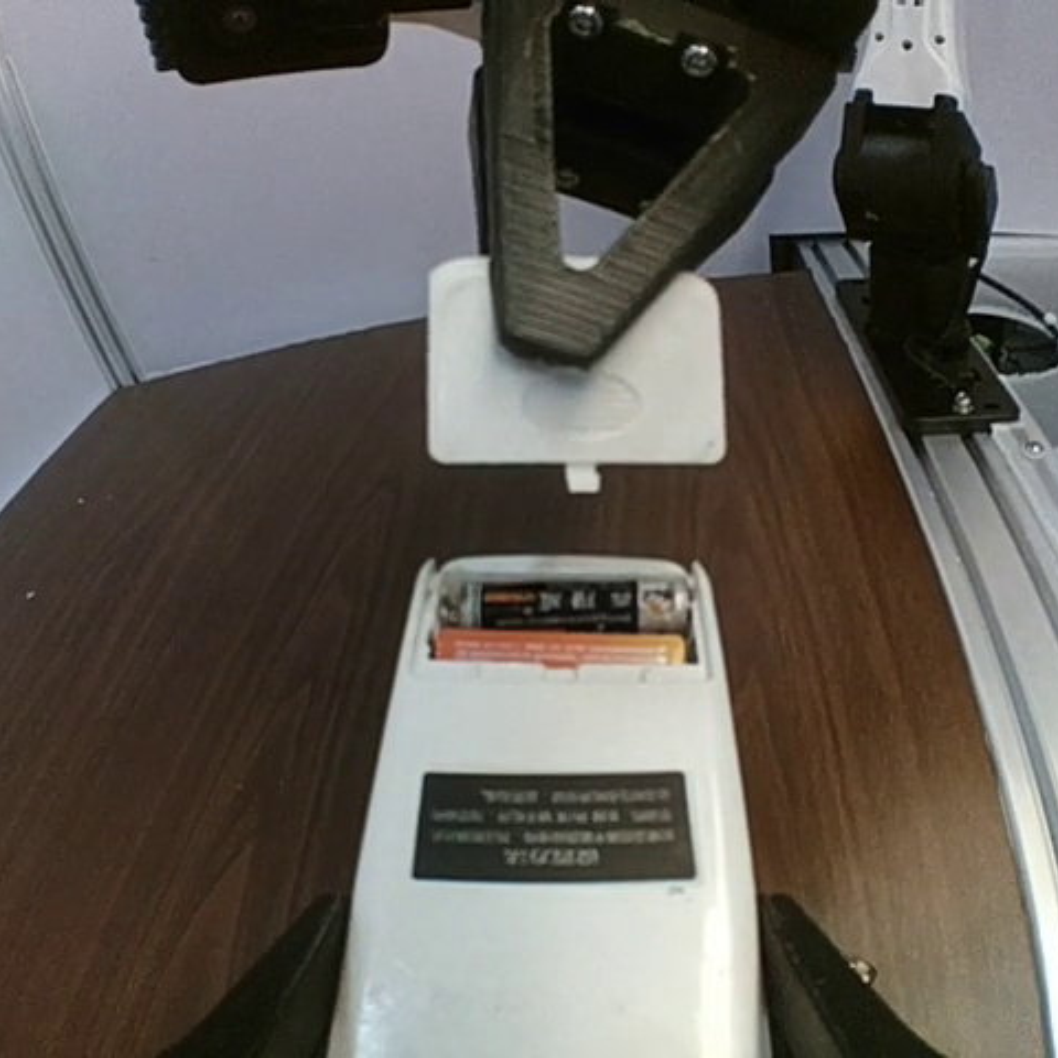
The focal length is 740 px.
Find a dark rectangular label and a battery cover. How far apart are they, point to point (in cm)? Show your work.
Dark rectangular label: pixel (490, 827), depth ~ 9.5 cm
Battery cover: pixel (646, 406), depth ~ 11.7 cm
Offset across the image ~ 6.5 cm
Depth offset = 11.7 - 9.5 = 2.2 cm
Straight-line distance = sqrt(offset across the image**2 + depth offset**2) = sqrt(6.5**2 + 2.2**2) = 6.9 cm
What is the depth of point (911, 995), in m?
0.17
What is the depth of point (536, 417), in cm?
11.6
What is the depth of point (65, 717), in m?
0.33
